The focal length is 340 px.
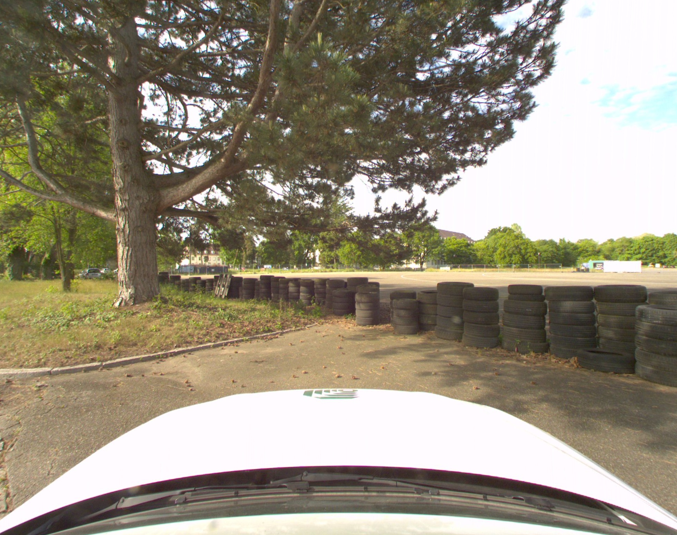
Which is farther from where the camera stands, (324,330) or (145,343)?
(324,330)

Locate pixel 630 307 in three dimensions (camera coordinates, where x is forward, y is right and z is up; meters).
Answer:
(4.86, 4.07, -0.55)

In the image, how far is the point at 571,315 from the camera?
5.53 m

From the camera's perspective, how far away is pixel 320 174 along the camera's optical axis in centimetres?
476

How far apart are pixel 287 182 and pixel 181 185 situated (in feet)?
26.5

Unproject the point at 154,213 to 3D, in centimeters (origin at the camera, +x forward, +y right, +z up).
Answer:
(891, -503, 144)

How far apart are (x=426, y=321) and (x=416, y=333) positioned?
0.39 metres

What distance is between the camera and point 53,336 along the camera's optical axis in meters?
5.47

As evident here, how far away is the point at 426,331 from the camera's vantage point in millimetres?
7698

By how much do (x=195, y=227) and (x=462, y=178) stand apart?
11411mm

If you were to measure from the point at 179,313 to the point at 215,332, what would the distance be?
183 centimetres

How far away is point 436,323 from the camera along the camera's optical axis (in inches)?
295

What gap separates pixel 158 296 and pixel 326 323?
4.50 m

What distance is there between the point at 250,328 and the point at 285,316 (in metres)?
1.39

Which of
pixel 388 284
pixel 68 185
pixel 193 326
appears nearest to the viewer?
pixel 193 326

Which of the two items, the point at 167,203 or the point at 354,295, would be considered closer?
the point at 167,203

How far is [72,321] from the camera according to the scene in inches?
294

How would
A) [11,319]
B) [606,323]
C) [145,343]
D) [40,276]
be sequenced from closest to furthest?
[606,323]
[145,343]
[11,319]
[40,276]

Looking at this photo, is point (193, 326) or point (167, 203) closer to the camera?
point (193, 326)

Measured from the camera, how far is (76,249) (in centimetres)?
1949

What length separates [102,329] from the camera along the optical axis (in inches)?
252

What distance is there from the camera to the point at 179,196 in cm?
883

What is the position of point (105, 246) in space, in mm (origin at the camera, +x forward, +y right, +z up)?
(20242, -14524, 1321)
